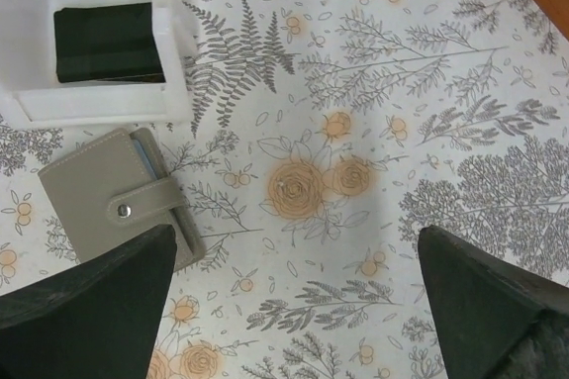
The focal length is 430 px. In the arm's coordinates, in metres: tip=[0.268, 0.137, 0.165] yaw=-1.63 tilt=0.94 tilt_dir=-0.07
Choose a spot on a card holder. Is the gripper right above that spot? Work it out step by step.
Card holder: pixel (112, 201)
Going straight down, the gripper lands at: (296, 224)
Error right in the image ~ -0.125 m
Error up in the image ~ 0.017 m
Image right, in the arm's axes = (cos(yaw), sin(yaw)) = (cos(-1.63), sin(-1.63)) = (-0.059, -0.998)
Image up, in the arm's axes = (-sin(yaw), cos(yaw)) = (0.998, -0.059)
Move = error right * image right + error up * image up = -0.125 * (-0.059, -0.998) + 0.017 * (0.998, -0.059) = (0.024, 0.124) m
New position = tip + move = (0.268, 0.137) + (0.024, 0.124) = (0.292, 0.261) m
Distance to move = sqrt(0.024**2 + 0.124**2) = 0.126 m
Lined up (within 0.02 m)? 0.126 >= 0.02, so no
